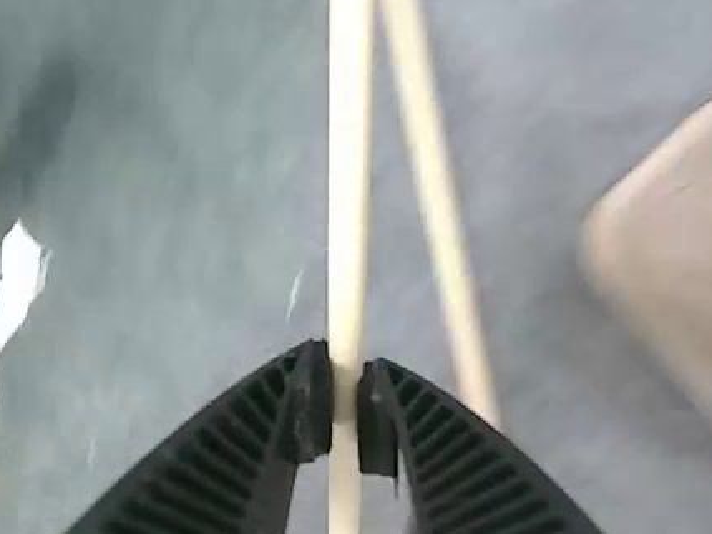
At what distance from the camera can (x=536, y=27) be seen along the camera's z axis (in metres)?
0.216

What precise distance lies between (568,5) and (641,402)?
0.124 meters

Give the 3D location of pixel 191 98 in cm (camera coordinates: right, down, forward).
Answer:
(-4.7, -4.9, 21.8)

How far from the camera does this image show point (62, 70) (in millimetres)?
217

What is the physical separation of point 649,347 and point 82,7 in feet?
0.641

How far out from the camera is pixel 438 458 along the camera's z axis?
0.101 metres

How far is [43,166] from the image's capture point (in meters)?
0.220

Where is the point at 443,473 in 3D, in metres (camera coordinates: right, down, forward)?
(0.012, 0.027, 0.099)

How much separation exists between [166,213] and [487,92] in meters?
0.101

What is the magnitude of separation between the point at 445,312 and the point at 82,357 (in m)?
0.108

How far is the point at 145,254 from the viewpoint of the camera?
22.4 cm

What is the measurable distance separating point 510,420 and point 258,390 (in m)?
0.133

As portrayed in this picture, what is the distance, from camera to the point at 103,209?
0.222m

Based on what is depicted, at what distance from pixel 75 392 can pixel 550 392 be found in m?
0.143

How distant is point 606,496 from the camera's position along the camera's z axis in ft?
0.772

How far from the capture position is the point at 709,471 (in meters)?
0.235

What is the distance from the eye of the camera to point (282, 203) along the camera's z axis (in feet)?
0.731

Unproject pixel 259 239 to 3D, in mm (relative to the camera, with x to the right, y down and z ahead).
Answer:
(-28, -8, 224)
